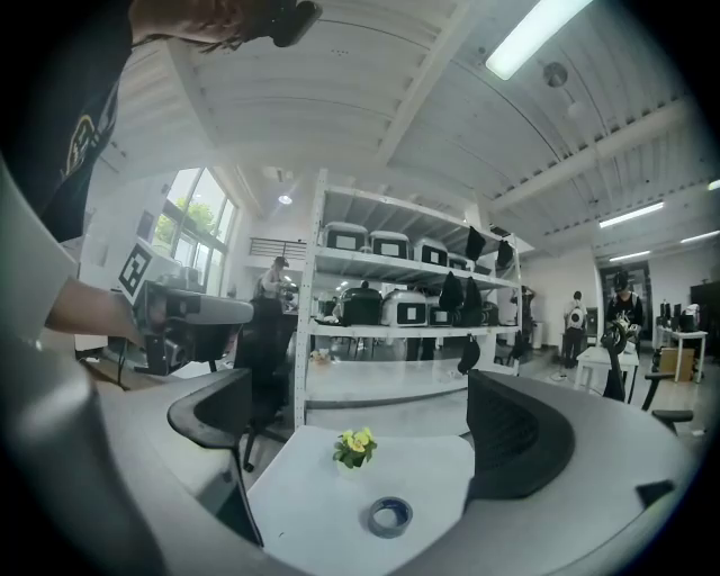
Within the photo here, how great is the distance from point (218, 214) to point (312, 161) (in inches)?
178.58

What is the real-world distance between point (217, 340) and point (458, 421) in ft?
6.251

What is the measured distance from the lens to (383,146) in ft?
4.621

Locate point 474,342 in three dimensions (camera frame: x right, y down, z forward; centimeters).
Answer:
(80.3, 37.3, 103.8)

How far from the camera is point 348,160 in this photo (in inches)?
63.06

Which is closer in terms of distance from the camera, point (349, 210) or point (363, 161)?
point (349, 210)

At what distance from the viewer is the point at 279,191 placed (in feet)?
14.891

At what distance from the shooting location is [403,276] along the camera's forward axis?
1.364m

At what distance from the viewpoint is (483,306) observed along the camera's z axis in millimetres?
1443

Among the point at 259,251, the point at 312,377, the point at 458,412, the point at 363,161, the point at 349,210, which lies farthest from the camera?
the point at 259,251

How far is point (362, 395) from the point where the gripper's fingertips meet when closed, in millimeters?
939

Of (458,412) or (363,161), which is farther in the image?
(363,161)

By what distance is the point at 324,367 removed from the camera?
48.74 inches

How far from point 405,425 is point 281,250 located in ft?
19.973

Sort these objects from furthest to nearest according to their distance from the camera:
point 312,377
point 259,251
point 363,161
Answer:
1. point 259,251
2. point 363,161
3. point 312,377

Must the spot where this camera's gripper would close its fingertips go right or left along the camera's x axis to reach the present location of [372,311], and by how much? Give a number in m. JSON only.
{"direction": "right", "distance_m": 0.095}

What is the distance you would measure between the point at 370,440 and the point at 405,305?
84.8cm

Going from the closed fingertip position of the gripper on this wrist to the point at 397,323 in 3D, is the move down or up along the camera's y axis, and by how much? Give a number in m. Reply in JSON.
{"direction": "down", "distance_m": 0.166}

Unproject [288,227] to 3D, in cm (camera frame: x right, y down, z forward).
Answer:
(-266.0, -230.9, 588.6)

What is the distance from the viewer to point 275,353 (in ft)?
3.949

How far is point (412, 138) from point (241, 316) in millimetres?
2096

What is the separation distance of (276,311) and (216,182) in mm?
5200

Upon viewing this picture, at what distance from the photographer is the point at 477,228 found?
1.228m

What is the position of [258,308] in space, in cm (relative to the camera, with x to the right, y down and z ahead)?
(-84.1, 16.0, 128.5)

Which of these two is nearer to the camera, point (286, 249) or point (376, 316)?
point (376, 316)

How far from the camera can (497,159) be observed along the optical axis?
1330 millimetres

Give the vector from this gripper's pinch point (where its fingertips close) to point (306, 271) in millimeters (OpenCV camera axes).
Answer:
(-271, -146, 756)
